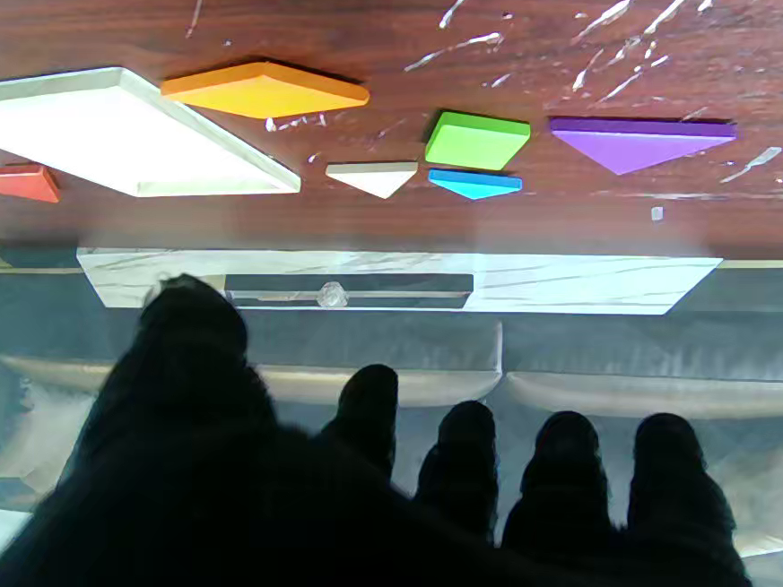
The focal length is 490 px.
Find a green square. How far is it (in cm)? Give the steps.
Location: (475, 141)
Opposite edges: (431, 135), (520, 148)
Span in the image = sqrt((520 - 431)**2 + (148 - 135)**2) = 90 px
Actual span ~ 5.0 cm
Depth = focal length * actual span / span in the image = 490 * 5.0 / 90 = 27.2 cm
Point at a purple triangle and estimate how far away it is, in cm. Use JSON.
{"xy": [626, 145], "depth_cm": 26.2}
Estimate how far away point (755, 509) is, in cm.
57.6
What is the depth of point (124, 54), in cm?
21.3
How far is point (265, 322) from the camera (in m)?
0.737
